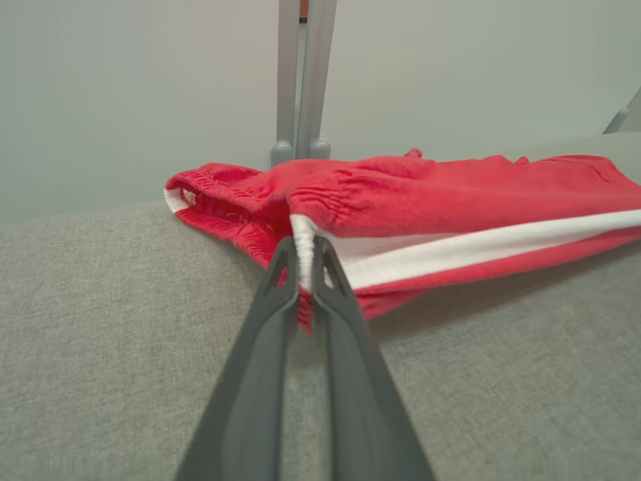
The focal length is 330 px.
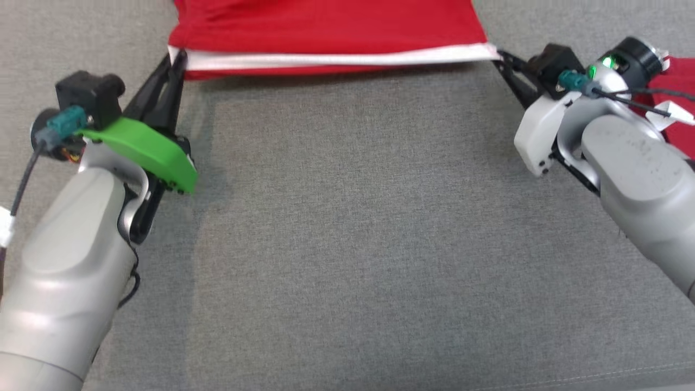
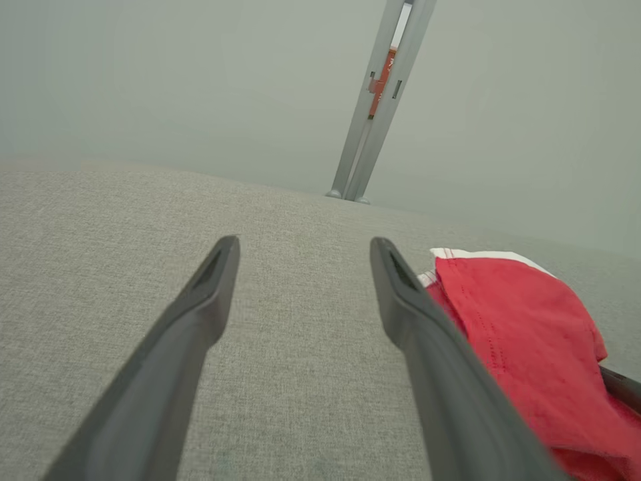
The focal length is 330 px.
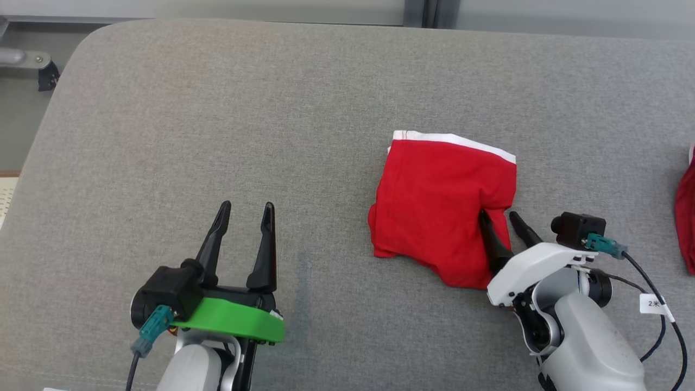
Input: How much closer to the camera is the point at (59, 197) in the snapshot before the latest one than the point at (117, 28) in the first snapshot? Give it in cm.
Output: 6.9 centimetres.
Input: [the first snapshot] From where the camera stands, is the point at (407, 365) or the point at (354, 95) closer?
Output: The point at (407, 365).
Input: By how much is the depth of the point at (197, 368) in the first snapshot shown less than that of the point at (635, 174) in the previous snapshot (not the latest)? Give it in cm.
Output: 66.5 centimetres.
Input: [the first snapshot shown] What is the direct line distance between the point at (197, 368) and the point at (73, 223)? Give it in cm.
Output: Roughly 14.8 centimetres.
